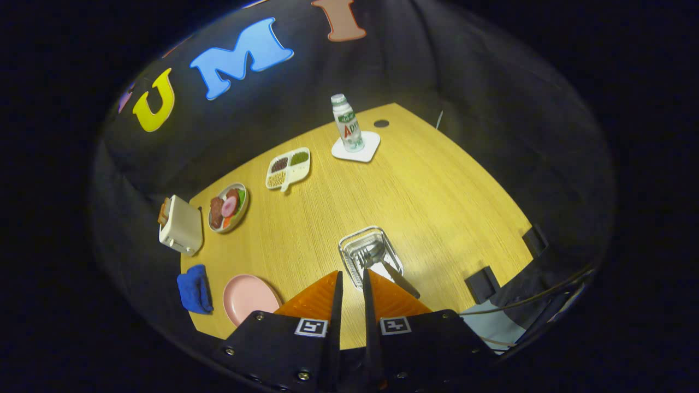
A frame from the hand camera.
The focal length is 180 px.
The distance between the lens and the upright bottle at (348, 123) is 42.8 cm.
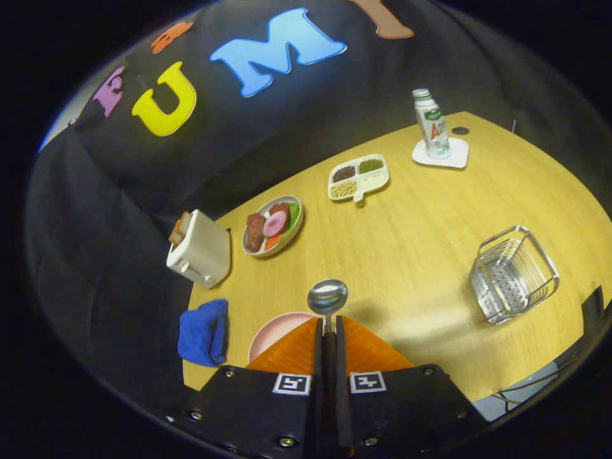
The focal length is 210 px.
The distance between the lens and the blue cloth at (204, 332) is 34.9 cm.
